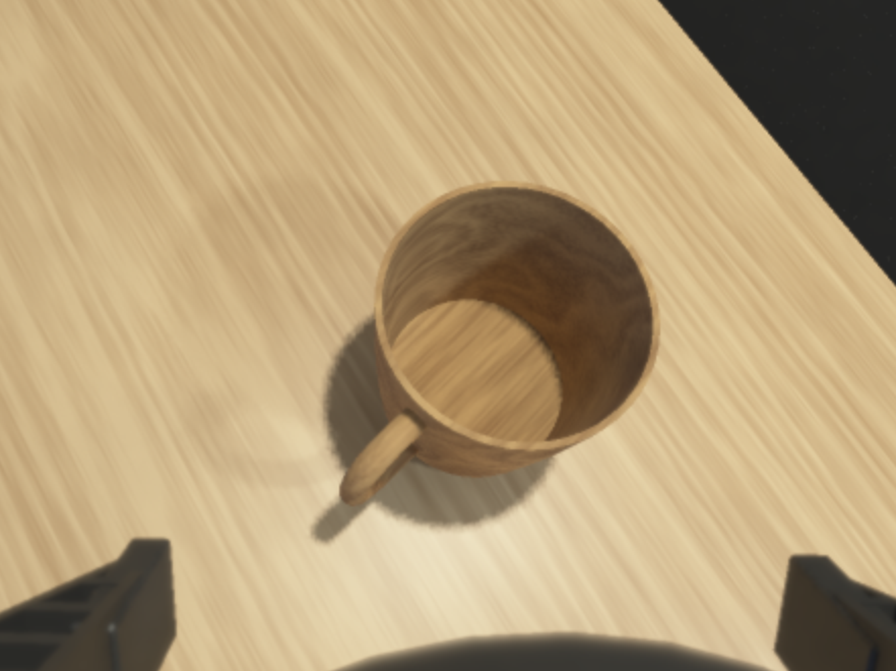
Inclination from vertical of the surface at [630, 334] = 4°
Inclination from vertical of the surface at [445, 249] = 5°
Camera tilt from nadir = 23°
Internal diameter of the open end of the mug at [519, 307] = 0.093 m
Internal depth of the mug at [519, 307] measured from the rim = 0.082 m
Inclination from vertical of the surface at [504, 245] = 5°
